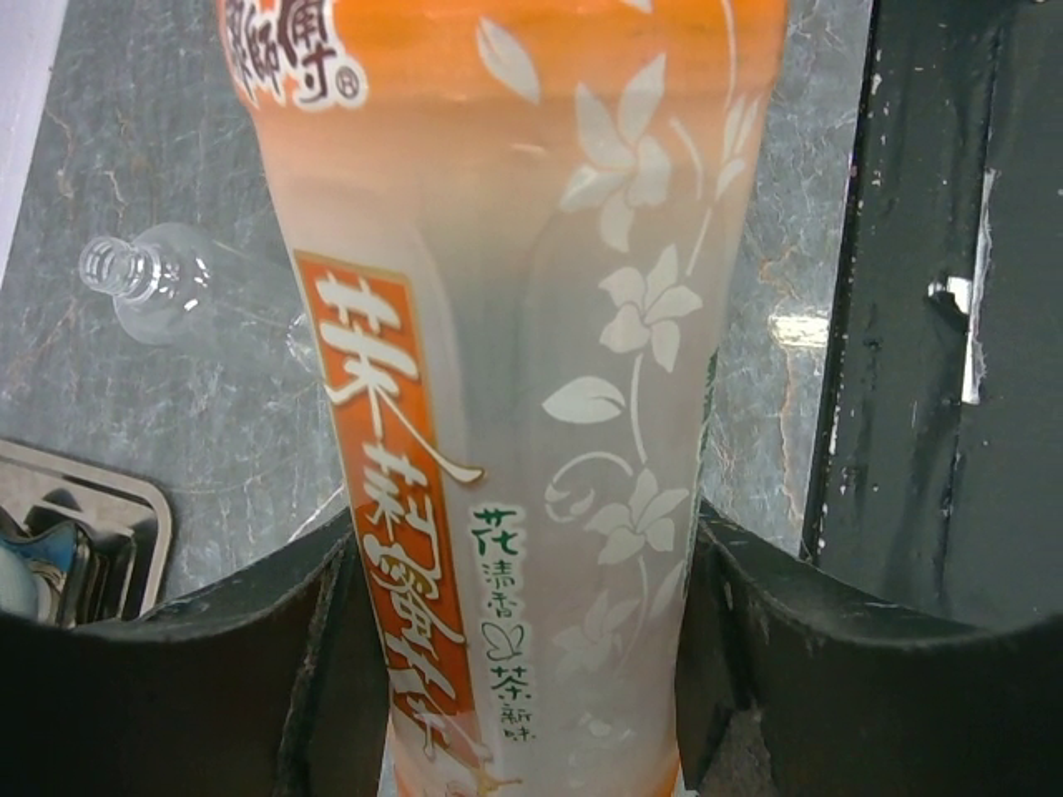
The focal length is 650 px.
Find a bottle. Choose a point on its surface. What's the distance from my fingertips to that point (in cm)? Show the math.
Where the fingertips would meet: at (533, 482), depth ≈ 14.9 cm
Bottle: at (208, 299), depth ≈ 34.0 cm
Forward = object depth - fingertip depth = 34.0 - 14.9 = 19.1 cm
Right of the fingertips ≈ -17.3 cm
Down from the fingertips ≈ -7.2 cm
Total distance = √(forward² + right² + down²) = √(19.1² + (-17.3)² + (-7.2)²) = 26.8 cm
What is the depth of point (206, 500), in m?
0.48
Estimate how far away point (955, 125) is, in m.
0.35
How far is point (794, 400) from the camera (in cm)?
36.4
